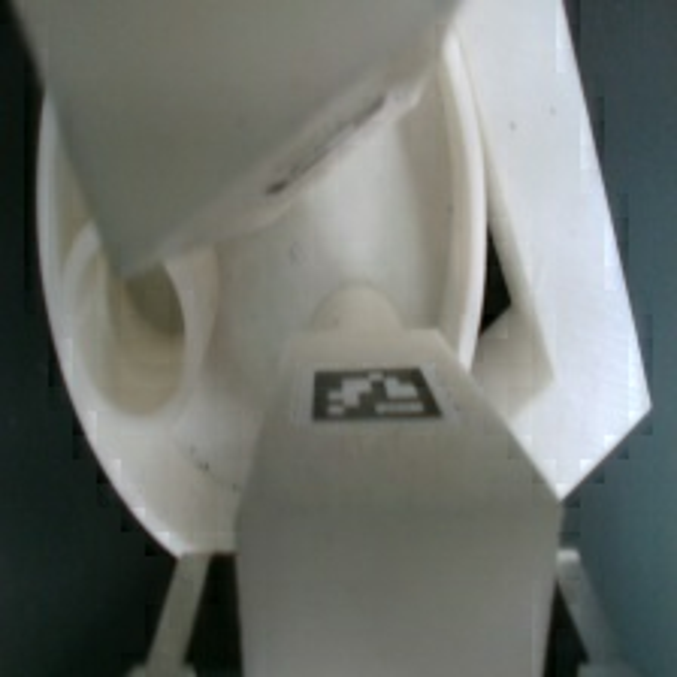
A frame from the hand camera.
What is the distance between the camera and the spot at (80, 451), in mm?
Its depth is about 155 millimeters.
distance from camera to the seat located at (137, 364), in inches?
5.1 inches from the camera.
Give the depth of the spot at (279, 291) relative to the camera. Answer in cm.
It's 13.4 centimeters away.
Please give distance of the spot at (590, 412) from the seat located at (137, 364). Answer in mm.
They're about 119 millimeters apart.
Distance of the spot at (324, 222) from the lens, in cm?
The camera is 13.0 centimeters from the spot at (324, 222).
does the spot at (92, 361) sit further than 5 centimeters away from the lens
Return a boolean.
true
